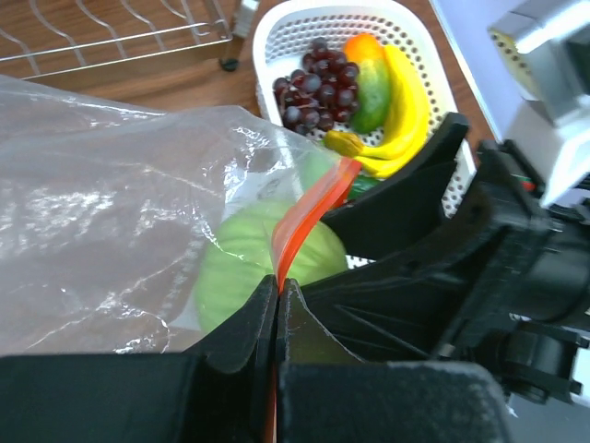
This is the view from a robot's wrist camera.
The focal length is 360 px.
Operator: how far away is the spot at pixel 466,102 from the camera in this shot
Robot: 58 cm
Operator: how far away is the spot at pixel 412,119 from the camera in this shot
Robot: 44 cm
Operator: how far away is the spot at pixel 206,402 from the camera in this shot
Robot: 4 cm
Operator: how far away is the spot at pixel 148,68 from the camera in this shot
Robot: 40 cm
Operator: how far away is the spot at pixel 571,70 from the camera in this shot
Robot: 12 cm
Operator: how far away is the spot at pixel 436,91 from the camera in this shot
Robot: 45 cm
